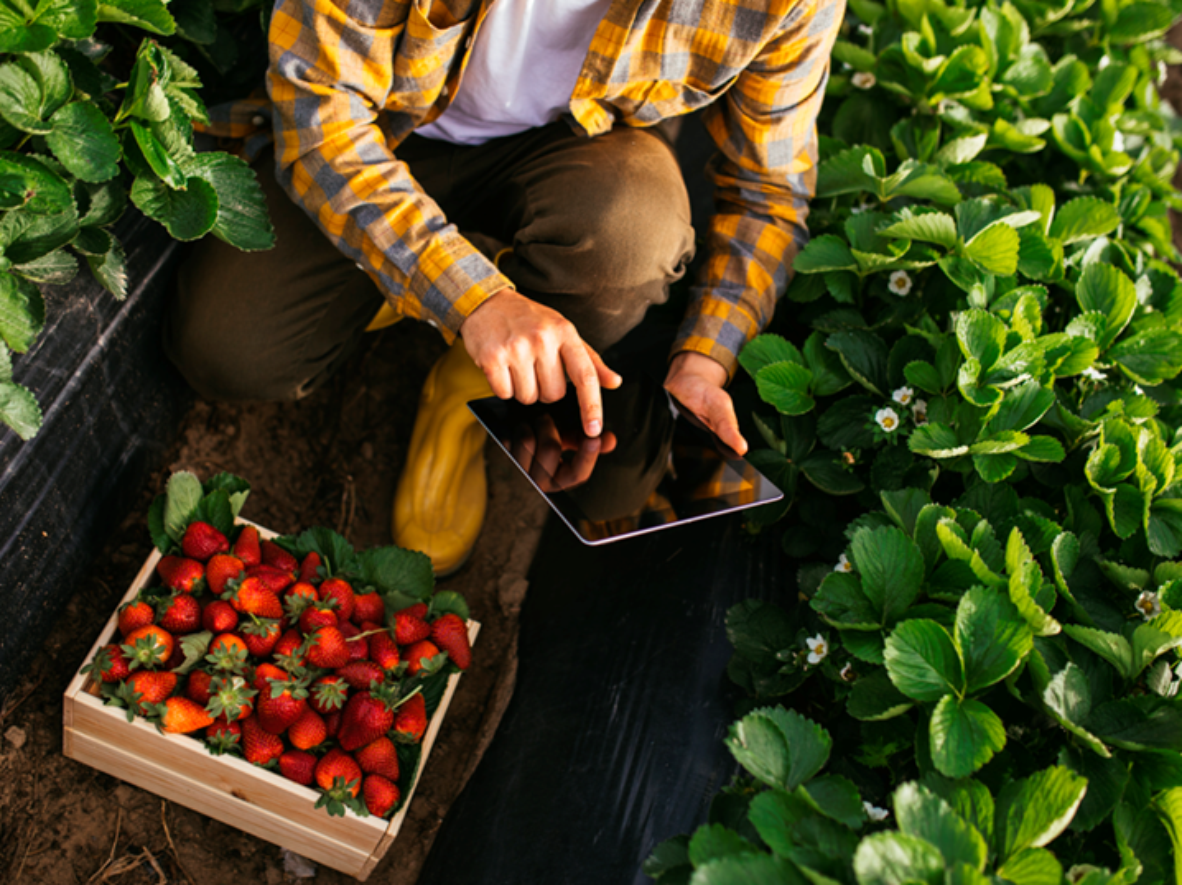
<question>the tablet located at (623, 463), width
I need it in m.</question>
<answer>0.150 m</answer>
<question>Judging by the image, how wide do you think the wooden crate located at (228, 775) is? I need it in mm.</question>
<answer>302 mm</answer>
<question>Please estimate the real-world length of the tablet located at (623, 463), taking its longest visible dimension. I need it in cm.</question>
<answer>28.9 cm</answer>
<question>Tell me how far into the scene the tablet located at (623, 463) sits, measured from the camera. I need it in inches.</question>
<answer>37.5 in</answer>
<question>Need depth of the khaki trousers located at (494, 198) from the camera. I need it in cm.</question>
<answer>112.8 cm</answer>
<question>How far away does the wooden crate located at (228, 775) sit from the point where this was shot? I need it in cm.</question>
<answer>89.7 cm</answer>
